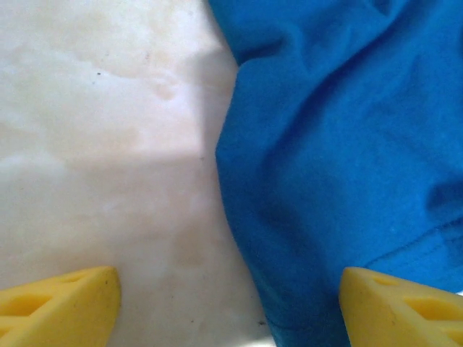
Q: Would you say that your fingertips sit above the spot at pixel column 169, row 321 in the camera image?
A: Yes.
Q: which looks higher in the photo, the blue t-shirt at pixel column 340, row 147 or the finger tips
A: The blue t-shirt at pixel column 340, row 147 is higher in the photo.
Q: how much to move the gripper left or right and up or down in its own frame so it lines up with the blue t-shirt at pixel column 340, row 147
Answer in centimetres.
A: It's 4.0 cm to the right and 3.6 cm up in the gripper's frame.
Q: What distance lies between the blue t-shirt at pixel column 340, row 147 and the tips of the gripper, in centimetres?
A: The blue t-shirt at pixel column 340, row 147 is 6.1 cm away.
